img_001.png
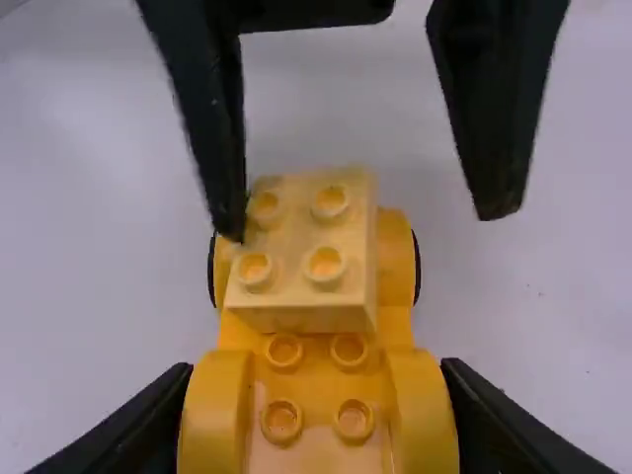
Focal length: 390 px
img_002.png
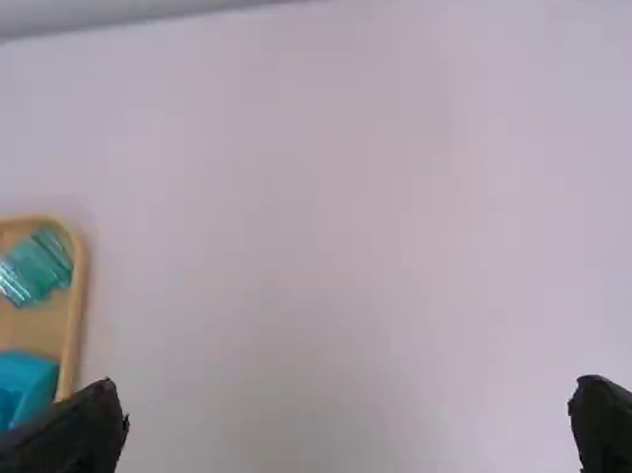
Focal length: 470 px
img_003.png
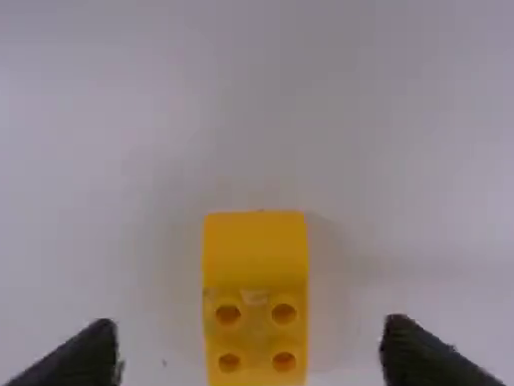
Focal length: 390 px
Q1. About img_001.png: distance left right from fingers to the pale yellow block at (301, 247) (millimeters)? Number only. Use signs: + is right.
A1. -4

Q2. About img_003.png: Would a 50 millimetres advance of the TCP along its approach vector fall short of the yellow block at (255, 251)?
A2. No

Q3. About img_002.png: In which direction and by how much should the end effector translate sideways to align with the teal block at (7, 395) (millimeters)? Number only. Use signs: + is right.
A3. -160

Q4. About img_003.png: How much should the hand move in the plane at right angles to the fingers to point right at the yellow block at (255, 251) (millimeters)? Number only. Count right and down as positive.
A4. 1, -12

